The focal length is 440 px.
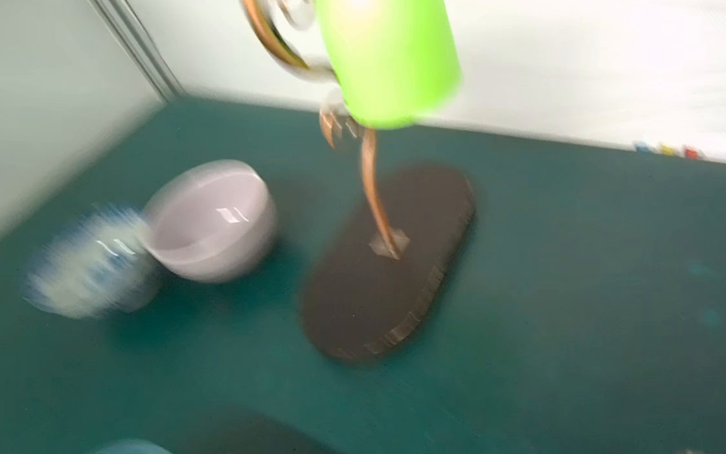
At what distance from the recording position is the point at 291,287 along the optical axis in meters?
0.45

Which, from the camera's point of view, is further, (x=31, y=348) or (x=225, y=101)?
(x=225, y=101)

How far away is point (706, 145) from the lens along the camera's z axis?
15.74 inches

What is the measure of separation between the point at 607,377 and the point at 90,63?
811 millimetres

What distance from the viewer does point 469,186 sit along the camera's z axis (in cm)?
46.0

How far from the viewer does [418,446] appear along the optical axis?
12.23 inches

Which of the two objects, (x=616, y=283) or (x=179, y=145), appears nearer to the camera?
(x=616, y=283)

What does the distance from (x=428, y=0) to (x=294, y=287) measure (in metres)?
0.29

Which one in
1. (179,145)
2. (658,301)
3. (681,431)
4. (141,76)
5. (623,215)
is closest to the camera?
(681,431)

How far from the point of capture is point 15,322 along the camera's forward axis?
20.99 inches

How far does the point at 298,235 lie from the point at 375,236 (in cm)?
10.2

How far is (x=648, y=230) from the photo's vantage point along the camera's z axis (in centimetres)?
37.6

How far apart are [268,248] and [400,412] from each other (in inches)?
8.82

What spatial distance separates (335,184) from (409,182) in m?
0.11

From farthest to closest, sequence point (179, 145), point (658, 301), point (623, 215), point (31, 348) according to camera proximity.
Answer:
point (179, 145)
point (31, 348)
point (623, 215)
point (658, 301)

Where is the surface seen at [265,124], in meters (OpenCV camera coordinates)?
(-0.142, -0.145, 0.703)

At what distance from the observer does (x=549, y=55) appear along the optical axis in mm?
426

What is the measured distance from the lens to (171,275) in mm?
516

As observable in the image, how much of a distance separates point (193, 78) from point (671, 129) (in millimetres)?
728

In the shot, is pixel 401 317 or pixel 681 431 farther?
pixel 401 317

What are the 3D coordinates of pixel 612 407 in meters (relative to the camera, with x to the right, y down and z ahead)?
(0.181, 0.122, 0.286)

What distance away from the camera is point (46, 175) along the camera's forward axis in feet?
2.41

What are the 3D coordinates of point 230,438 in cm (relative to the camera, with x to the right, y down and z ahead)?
(-10.2, 15.7, 36.1)
